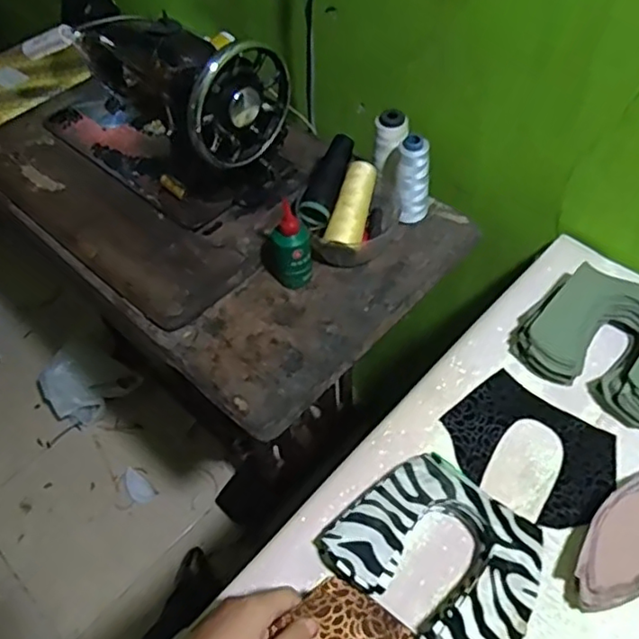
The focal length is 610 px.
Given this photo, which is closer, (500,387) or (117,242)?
(500,387)

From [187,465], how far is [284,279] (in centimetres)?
84.1

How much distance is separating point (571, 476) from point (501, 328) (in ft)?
0.532

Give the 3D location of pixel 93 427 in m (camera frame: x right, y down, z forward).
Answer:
(-0.525, 0.249, 1.407)

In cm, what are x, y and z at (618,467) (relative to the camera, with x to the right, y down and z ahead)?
(27.2, 13.5, 56.5)

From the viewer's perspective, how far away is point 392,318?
0.701 metres

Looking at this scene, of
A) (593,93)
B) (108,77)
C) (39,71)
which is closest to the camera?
(593,93)

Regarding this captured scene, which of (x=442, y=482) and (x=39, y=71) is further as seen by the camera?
(x=39, y=71)

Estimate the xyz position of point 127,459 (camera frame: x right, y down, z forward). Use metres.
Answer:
(-0.435, 0.316, 1.375)

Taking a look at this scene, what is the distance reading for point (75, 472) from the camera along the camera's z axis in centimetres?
136.0

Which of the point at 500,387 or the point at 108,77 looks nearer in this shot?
the point at 500,387

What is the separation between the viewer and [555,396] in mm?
610

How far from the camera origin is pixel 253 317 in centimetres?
69.7

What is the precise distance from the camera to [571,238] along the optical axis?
2.361 feet

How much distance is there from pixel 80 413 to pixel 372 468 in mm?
1011

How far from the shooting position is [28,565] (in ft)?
4.028

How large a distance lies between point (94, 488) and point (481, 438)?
1.030 meters

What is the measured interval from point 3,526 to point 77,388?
0.322m

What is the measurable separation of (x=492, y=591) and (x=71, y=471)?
3.707ft

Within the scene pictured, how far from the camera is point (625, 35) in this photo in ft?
1.803

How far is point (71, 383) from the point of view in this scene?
133.7cm

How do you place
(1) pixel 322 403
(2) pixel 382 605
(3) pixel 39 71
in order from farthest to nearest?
(1) pixel 322 403 > (3) pixel 39 71 > (2) pixel 382 605

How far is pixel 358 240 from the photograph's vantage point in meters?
0.698
